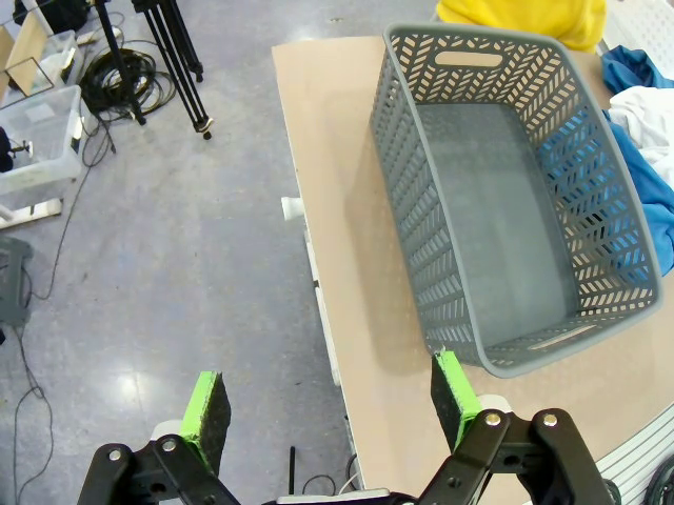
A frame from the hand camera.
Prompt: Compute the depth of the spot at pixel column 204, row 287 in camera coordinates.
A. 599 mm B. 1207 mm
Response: B.

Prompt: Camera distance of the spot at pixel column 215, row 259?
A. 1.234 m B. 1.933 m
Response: A.

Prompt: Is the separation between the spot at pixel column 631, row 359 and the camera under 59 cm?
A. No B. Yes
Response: B.

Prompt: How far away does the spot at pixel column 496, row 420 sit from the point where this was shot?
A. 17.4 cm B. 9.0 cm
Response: B.

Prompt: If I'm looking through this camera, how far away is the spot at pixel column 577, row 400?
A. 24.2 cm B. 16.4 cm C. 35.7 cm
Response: C.

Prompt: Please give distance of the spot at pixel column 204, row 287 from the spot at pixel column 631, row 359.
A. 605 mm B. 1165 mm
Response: B.

